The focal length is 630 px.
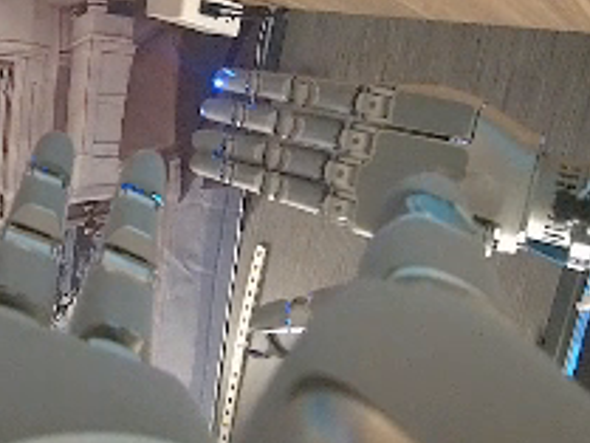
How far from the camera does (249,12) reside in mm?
856

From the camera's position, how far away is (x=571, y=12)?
23.25 inches

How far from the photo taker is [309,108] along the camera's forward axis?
0.37m

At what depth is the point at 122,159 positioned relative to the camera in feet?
2.65

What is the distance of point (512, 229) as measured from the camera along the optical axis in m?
0.33

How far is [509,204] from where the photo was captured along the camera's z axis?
0.32 meters

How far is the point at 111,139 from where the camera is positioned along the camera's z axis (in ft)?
2.58

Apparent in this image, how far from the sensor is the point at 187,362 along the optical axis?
96.9 centimetres

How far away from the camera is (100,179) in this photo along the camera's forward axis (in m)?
0.79
